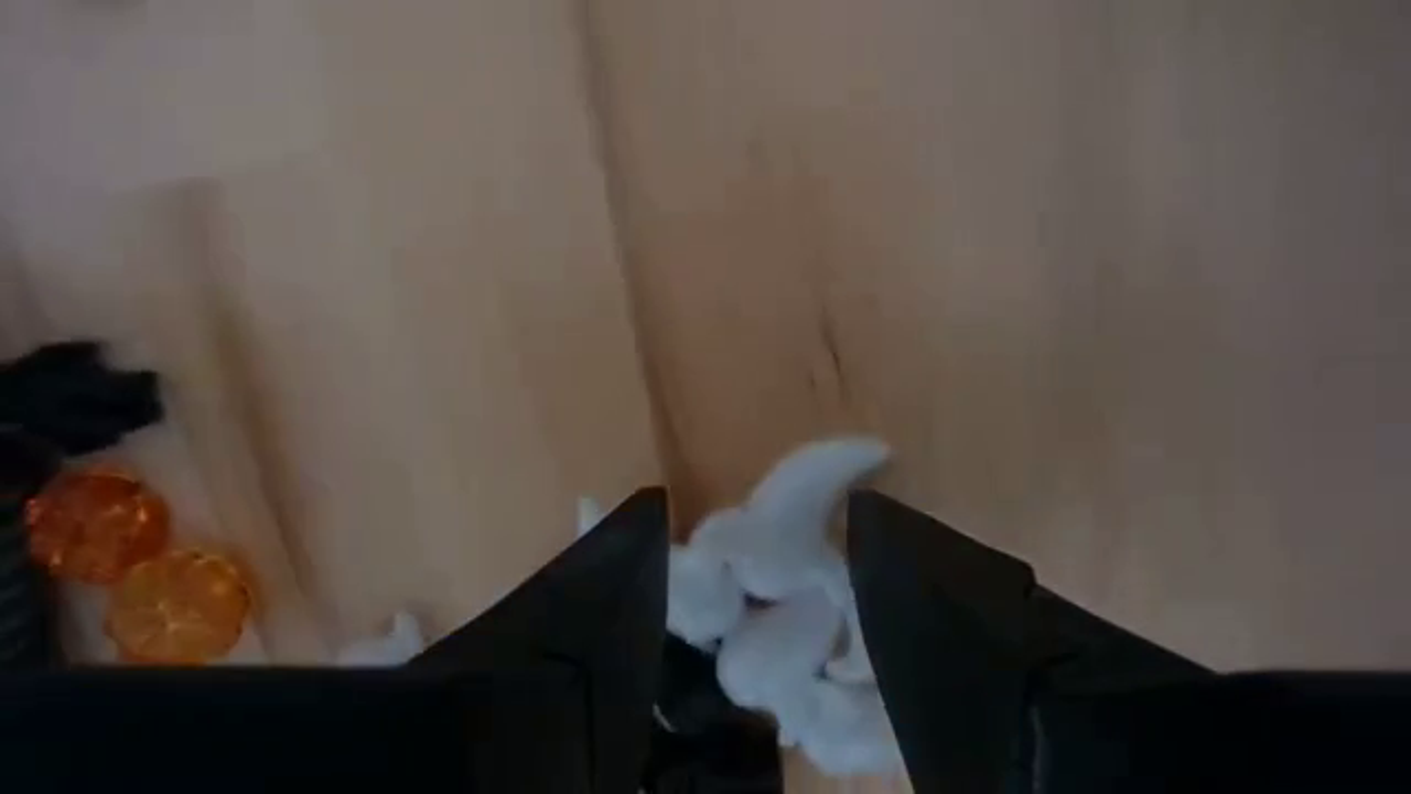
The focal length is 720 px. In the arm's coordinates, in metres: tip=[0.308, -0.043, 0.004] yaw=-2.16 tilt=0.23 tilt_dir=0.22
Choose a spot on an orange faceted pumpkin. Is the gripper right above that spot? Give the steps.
Orange faceted pumpkin: at (95, 517)
Spot straight below the gripper: (781, 509)
Gap right in the picture ≈ -0.132 m
Gap up in the picture ≈ -0.006 m
Picture right, in the arm's axes = (cos(yaw), sin(yaw)) = (cos(-2.16), sin(-2.16)) = (-0.556, -0.831)
Picture up, in the arm's axes = (-sin(yaw), cos(yaw)) = (0.831, -0.556)
Move = gap right × picture right + gap up × picture up = -0.132 × (-0.556, -0.831) + (-0.006) × (0.831, -0.556) = (0.068, 0.113) m
Goal = tip + move = (0.308, -0.043) + (0.068, 0.113) = (0.376, 0.070) m
Length of the move = √(0.068² + 0.113²) = 0.132 m
Lined up (within 0.02 m)? 0.132 ≥ 0.02, so no
